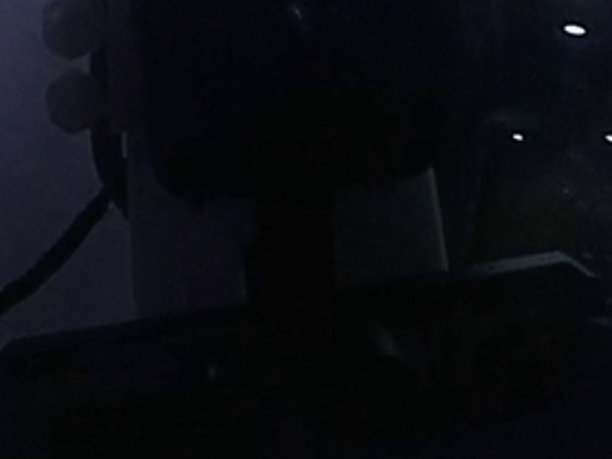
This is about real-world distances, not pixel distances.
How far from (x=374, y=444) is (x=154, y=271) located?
0.021 m

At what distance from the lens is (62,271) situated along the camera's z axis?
0.054 meters

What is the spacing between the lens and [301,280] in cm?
5.5

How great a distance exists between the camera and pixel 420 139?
0.052 meters

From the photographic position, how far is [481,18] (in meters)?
0.050

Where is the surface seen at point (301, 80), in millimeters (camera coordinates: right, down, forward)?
(0, -10, 51)

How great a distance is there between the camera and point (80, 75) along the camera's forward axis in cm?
5.1

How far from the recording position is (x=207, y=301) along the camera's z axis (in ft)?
0.182

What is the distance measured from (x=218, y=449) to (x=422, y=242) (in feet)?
0.074

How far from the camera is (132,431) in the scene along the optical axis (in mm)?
58

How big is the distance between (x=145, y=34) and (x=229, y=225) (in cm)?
1.4

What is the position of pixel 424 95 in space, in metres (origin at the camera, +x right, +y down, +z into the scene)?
(0.008, -0.009, 0.051)

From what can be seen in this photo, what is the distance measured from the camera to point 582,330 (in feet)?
0.182

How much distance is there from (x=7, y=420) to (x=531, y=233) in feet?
0.140

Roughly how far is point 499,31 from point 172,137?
2.3cm

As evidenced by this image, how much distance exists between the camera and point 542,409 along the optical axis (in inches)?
2.27

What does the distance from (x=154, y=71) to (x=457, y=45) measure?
20 millimetres

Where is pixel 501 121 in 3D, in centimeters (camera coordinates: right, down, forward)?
(1.3, -0.7, 5.2)
